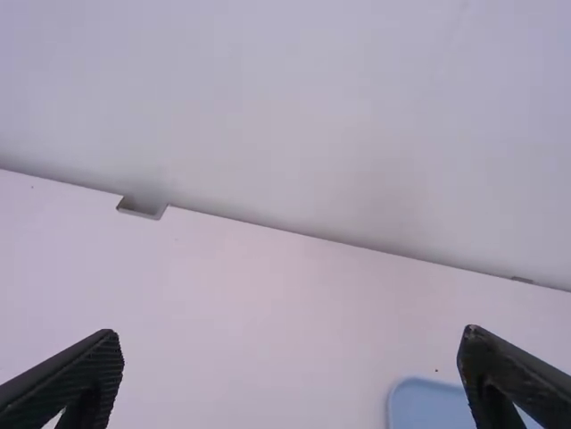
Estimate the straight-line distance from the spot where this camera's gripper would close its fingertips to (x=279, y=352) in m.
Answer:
0.31

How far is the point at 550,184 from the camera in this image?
0.41 meters

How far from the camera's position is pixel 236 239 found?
19.17 inches

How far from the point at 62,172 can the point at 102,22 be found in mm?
257

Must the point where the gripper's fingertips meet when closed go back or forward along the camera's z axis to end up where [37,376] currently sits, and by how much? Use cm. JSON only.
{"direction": "back", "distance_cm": 2.8}

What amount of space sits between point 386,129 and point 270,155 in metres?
0.14

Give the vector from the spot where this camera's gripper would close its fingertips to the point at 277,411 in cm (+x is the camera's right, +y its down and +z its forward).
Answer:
(-0.9, 15.5, 24.8)

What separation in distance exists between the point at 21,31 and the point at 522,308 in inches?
27.83

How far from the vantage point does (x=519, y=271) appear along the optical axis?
0.52m

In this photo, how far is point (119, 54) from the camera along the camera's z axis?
15.07 inches

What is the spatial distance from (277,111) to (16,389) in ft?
1.22

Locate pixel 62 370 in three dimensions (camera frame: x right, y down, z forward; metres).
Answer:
(-0.046, 0.031, 0.071)

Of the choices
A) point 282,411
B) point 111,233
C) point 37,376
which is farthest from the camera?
point 111,233

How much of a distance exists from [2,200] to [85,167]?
4.33 inches

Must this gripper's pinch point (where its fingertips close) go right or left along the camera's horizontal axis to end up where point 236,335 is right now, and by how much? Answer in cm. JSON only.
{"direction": "left", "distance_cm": 5.6}

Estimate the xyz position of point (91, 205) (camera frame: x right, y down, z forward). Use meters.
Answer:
(-0.273, -0.019, 0.487)

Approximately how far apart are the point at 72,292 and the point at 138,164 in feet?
0.62

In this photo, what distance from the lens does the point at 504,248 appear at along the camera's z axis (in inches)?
19.44

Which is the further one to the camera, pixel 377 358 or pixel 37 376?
pixel 377 358

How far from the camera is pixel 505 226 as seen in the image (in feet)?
1.53

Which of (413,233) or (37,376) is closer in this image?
(37,376)

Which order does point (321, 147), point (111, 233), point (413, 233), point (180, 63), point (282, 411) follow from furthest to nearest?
point (413, 233)
point (111, 233)
point (321, 147)
point (180, 63)
point (282, 411)

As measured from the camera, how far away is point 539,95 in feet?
1.12

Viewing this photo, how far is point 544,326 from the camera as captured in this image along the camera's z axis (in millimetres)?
464

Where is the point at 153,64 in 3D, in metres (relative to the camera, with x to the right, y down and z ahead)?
(-0.147, -0.170, 0.385)

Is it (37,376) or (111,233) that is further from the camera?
(111,233)

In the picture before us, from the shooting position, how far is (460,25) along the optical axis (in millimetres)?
311
